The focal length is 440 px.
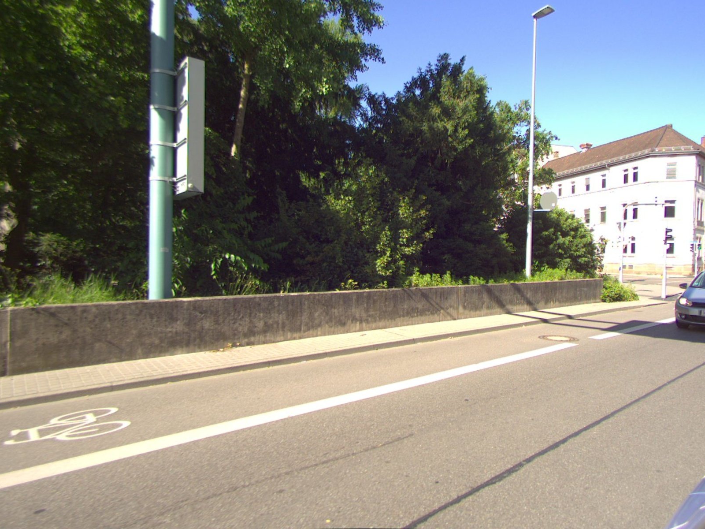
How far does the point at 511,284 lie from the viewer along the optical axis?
11933mm

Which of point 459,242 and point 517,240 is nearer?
point 459,242

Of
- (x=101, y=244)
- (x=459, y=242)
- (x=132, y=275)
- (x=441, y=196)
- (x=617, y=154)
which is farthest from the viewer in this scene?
(x=617, y=154)

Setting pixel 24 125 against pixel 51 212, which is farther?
pixel 51 212

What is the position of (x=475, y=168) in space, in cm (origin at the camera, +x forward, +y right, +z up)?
(1307, 373, 279)

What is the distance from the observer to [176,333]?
6524 mm

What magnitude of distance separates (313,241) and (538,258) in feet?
27.7

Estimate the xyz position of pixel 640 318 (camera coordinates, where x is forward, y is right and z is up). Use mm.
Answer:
(11678, 7862, -1406)

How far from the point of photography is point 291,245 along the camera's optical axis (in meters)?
9.88

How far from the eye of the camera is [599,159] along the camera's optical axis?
51.3 metres

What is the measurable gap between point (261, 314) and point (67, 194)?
5199 mm

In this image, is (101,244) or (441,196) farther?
(441,196)

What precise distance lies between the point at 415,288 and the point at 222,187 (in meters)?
5.00

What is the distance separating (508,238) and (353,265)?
8.86 metres

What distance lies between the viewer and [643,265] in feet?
148

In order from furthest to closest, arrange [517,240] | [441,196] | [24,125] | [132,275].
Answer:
1. [517,240]
2. [441,196]
3. [132,275]
4. [24,125]

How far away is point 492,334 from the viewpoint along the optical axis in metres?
9.09

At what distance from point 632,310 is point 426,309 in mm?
8471

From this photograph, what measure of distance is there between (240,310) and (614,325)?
878cm

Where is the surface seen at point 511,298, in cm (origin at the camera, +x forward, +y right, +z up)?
(1195, 440, -89)

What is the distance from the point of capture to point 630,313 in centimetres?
1288

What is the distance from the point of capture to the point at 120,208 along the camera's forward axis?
10.1 m

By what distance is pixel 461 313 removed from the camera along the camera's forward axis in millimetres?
10611
